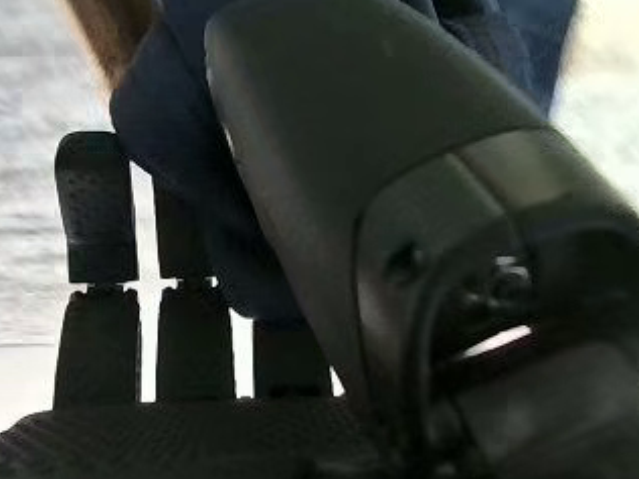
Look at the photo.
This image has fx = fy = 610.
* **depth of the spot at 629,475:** 5.4 cm
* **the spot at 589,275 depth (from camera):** 5.7 cm
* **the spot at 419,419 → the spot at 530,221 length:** 1.9 cm
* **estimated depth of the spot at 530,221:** 5.3 cm
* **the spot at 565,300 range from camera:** 5.7 cm
